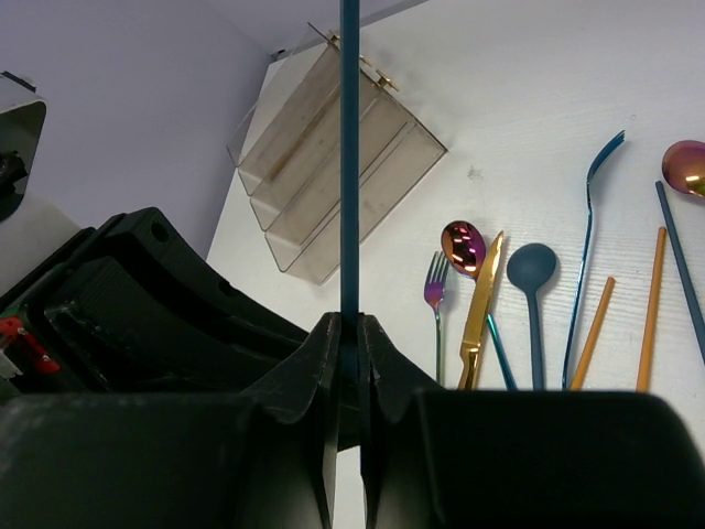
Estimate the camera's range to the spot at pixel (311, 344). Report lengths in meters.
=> 0.110
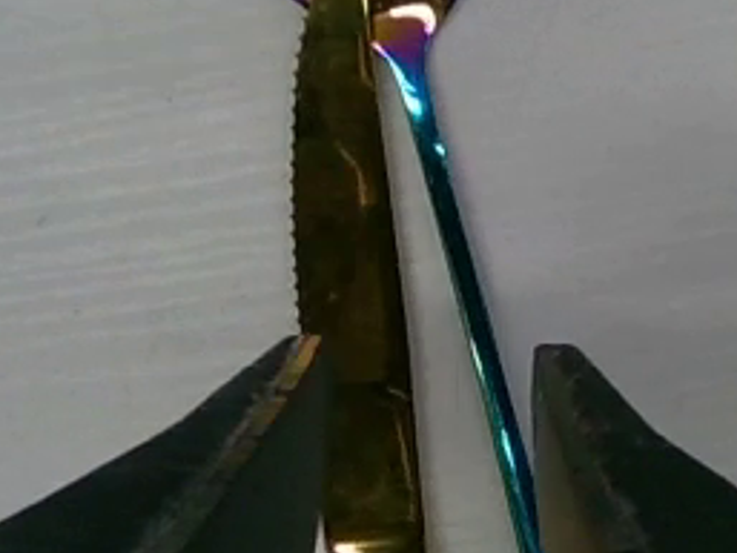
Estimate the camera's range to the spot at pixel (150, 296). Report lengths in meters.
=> 0.197
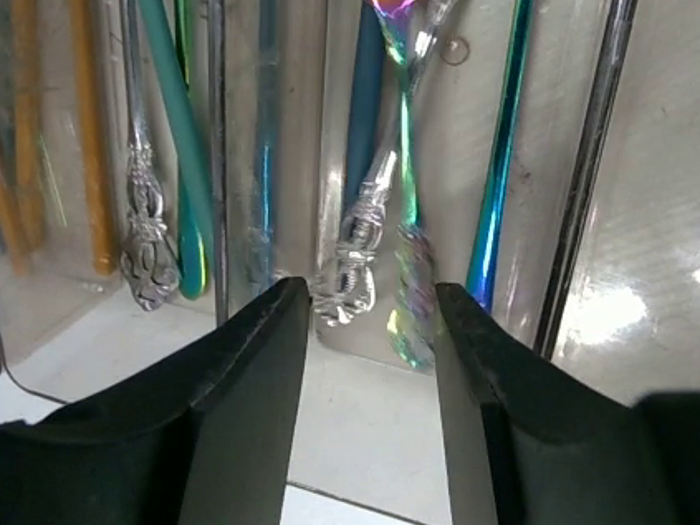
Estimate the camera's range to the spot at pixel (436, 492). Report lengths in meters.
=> 0.253
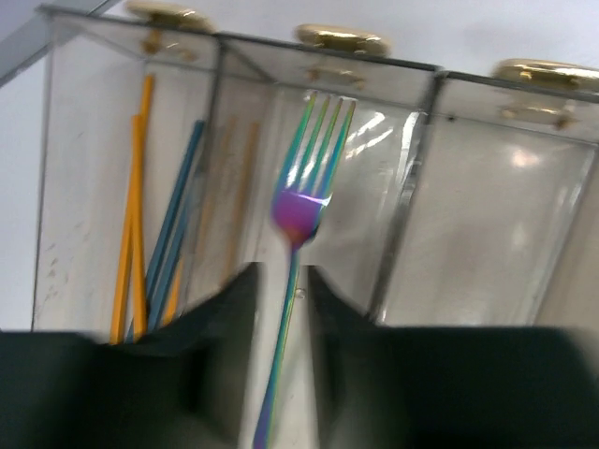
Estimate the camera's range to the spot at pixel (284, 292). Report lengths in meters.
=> 0.203
